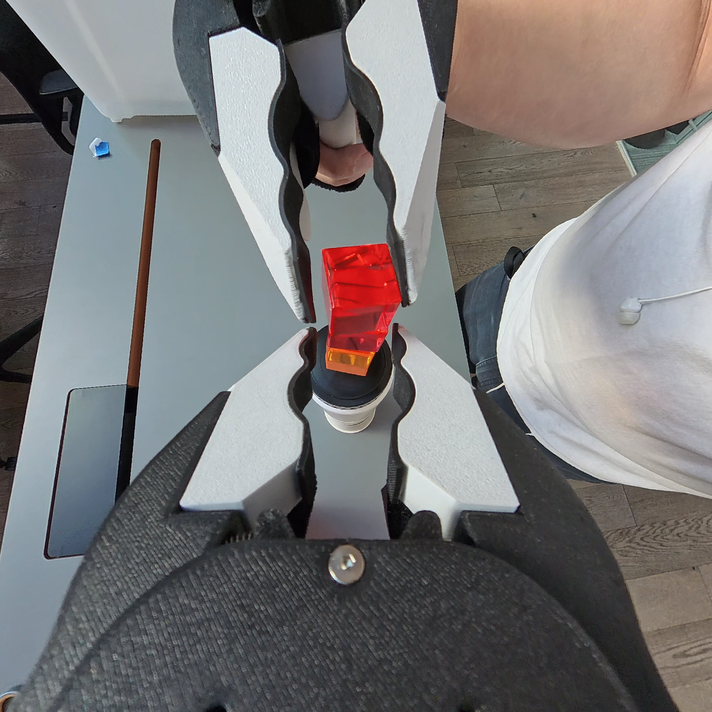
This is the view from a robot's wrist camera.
I'd like the distance from the camera to the surface at [699, 417]. Approximately 8.6 inches
For this image, determine the depth of the surface at [77, 278]. Approximately 22.1 inches
i need the depth for the surface at [674, 68] Approximately 8.9 inches
am i right that the surface at [680, 67] is further from camera than the surface at [399, 36]
Return a boolean. True
From this vantage point, how far off is the surface at [119, 385]? Approximately 20.2 inches
Depth reading at the surface at [592, 142]? Approximately 10.9 inches
